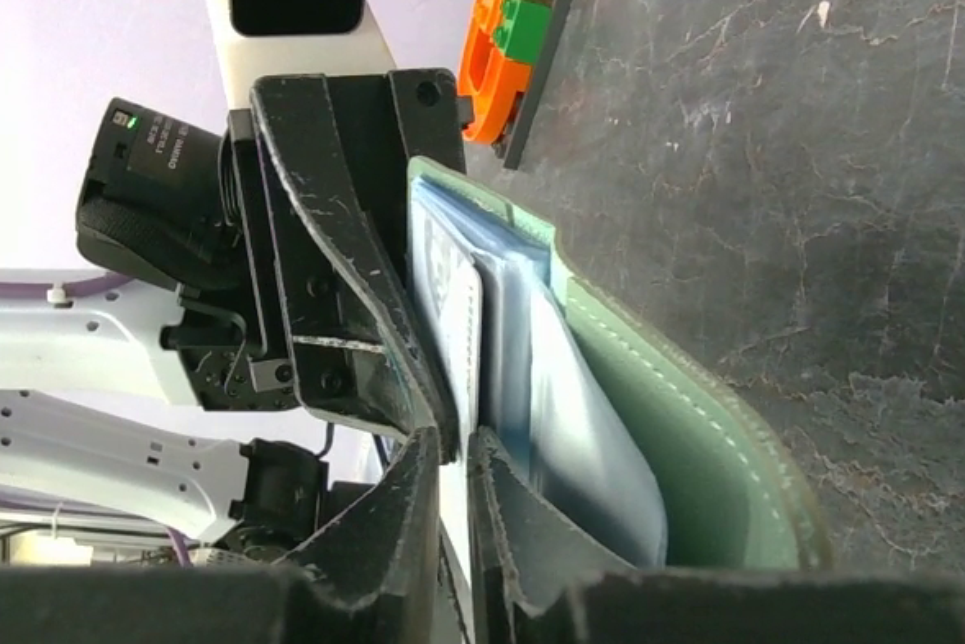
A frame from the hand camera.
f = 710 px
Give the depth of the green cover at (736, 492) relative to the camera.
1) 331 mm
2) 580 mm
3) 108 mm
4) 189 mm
3)
